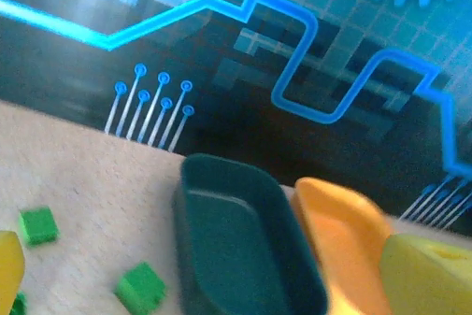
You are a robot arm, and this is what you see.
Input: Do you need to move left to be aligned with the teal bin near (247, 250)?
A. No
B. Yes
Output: A. No
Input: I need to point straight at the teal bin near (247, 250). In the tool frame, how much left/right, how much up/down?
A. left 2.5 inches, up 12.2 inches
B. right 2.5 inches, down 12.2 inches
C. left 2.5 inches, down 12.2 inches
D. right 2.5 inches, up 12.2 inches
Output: B. right 2.5 inches, down 12.2 inches
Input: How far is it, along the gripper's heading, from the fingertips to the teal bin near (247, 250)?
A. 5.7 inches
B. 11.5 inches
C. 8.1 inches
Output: B. 11.5 inches
